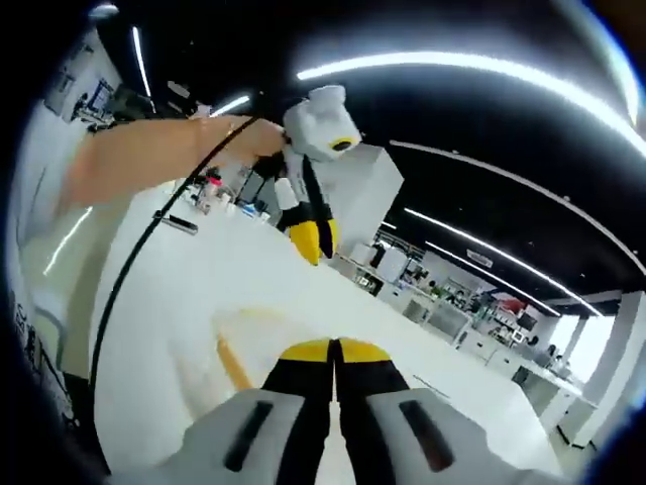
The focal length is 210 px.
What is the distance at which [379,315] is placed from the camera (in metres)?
0.842

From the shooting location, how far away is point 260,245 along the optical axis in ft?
3.062

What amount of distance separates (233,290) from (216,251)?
0.204 metres

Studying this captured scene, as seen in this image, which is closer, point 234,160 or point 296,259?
point 234,160

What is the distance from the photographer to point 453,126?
214.0 centimetres

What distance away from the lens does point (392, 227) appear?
17.461ft

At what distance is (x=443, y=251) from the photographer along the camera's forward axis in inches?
194.29

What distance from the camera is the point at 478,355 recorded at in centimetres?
168.5

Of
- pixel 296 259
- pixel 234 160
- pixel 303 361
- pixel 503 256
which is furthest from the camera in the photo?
pixel 503 256

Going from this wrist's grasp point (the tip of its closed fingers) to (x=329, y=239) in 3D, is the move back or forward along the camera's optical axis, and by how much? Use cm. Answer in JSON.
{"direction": "forward", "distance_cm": 13.3}

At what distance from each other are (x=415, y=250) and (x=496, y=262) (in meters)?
2.209

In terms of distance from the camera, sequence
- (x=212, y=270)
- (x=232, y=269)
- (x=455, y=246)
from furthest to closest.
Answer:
(x=455, y=246) → (x=232, y=269) → (x=212, y=270)

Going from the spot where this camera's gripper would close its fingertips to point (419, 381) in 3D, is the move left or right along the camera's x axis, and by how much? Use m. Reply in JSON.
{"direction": "right", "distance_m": 0.192}

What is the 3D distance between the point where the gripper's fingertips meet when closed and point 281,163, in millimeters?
191

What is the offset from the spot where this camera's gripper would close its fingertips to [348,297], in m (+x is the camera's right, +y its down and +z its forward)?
(0.054, 0.165, 0.767)

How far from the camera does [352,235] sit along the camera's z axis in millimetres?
3465

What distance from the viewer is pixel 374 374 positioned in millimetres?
76

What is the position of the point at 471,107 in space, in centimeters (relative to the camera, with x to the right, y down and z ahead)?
(157.7, -157.6, 167.1)

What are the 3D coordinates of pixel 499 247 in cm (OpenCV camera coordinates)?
(374.9, 2.7, 378.9)

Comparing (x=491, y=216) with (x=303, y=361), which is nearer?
(x=303, y=361)

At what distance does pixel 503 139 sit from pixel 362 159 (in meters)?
2.259

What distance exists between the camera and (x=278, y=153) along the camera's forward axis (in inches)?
8.68

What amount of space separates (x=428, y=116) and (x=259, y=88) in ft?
10.297

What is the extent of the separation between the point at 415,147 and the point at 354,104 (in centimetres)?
115.0

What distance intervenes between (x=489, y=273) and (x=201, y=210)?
5.730 metres

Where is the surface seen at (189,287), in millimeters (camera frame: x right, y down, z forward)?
(-257, 74, 314)

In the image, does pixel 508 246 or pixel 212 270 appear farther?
pixel 508 246
